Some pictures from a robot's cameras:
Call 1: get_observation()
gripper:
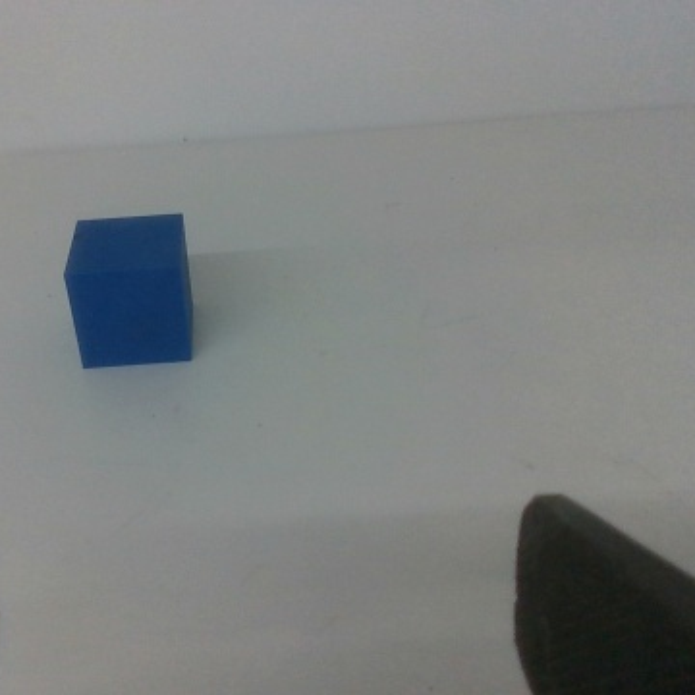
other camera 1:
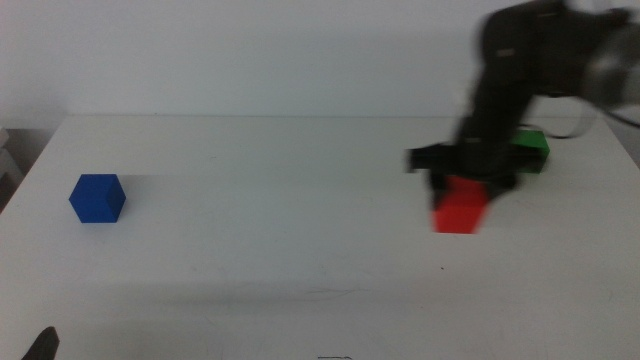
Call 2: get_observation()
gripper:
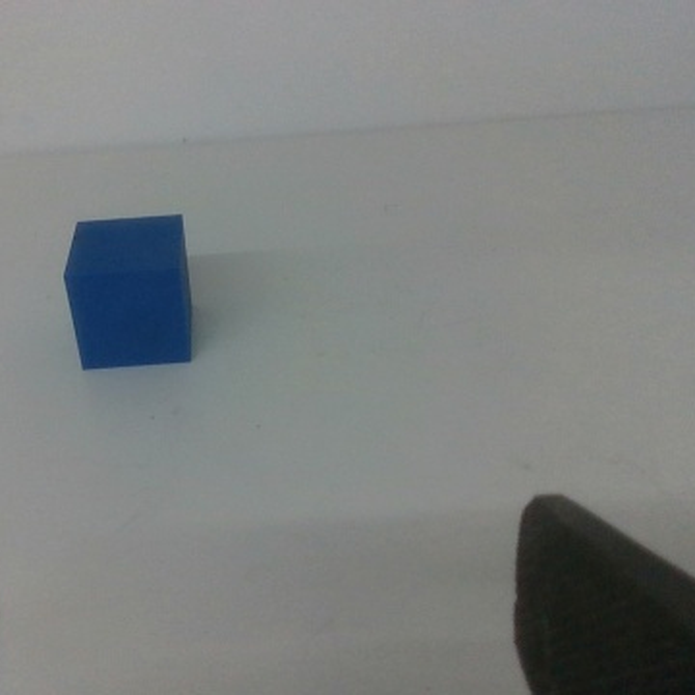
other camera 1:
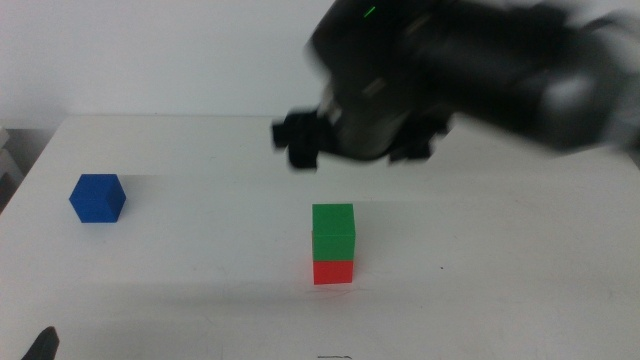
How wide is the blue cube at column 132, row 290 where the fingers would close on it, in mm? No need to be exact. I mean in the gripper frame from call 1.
The blue cube at column 132, row 290: about 53mm.
